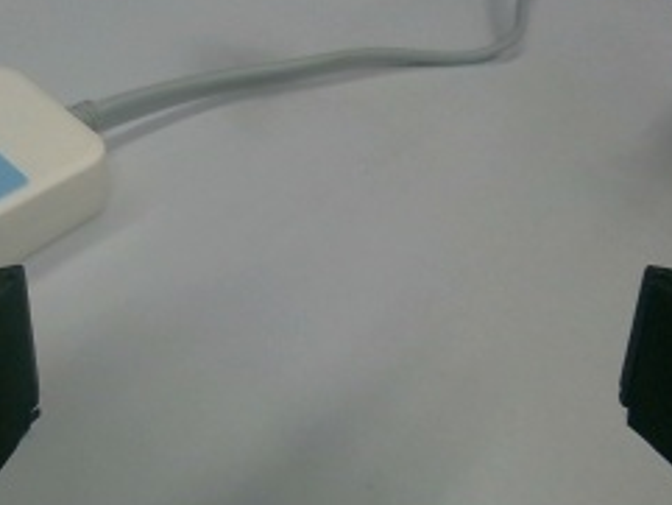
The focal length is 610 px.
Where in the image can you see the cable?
[310,65]

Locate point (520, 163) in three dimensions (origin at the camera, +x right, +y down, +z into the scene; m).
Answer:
(0.092, -0.045, 0.316)

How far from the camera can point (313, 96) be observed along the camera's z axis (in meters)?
0.31

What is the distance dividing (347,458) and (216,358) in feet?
0.17

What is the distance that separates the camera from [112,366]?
0.19 meters

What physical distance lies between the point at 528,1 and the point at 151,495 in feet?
1.35

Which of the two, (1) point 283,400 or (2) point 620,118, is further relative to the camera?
(2) point 620,118

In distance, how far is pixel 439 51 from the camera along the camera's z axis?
35.5 centimetres

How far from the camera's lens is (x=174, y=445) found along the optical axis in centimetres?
17.9

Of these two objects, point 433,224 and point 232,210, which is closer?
point 232,210

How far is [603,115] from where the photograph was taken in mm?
365

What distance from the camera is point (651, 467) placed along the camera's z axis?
0.22 m

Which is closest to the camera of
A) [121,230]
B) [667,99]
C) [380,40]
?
[121,230]

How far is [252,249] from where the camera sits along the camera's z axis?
235 mm

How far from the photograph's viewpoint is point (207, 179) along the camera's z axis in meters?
0.25

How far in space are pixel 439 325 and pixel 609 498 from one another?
7.8 cm

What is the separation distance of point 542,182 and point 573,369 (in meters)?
0.11

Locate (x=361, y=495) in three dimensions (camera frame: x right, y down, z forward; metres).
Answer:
(0.007, 0.073, 0.185)
